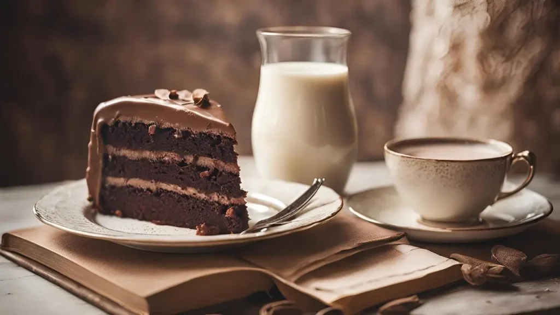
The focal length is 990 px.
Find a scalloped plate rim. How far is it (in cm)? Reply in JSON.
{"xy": [176, 238], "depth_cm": 58.3}
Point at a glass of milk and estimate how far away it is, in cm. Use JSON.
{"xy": [304, 106], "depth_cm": 76.4}
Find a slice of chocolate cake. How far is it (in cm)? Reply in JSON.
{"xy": [167, 162], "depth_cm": 71.2}
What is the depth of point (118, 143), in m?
0.73
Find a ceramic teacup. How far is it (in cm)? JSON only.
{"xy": [451, 175], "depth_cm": 65.7}
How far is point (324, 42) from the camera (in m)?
0.77
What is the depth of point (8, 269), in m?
0.62
